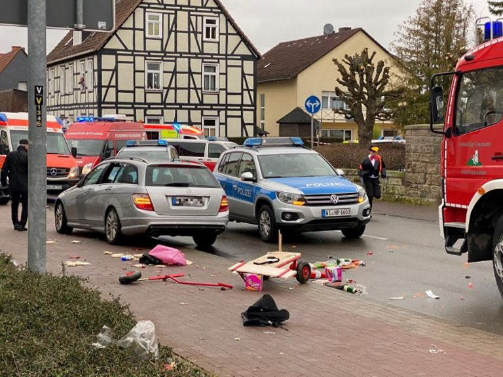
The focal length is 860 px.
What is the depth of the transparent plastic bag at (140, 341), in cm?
619.1
